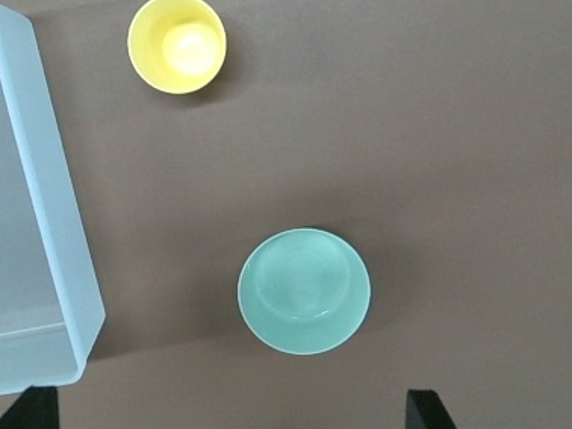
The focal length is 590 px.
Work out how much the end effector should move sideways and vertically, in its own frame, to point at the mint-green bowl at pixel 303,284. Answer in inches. Right by 1.6 inches, down by 3.1 inches.
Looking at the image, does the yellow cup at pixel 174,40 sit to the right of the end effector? No.
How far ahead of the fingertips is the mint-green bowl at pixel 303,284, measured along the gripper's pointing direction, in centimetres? 40.8 centimetres.
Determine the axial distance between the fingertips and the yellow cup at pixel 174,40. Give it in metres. 0.381 metres.
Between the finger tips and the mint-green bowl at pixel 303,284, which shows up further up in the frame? The mint-green bowl at pixel 303,284.
